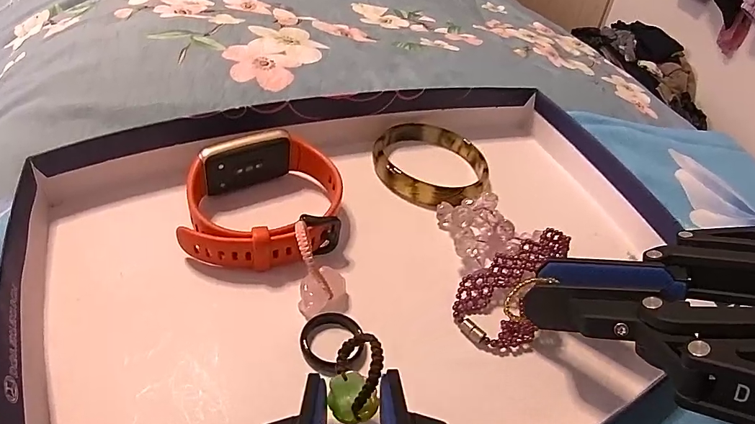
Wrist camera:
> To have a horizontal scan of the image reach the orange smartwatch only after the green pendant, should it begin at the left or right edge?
Right.
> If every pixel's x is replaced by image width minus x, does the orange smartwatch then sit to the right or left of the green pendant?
Right.
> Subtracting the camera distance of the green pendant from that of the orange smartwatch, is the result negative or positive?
Positive.
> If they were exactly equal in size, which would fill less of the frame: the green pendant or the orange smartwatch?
The orange smartwatch.
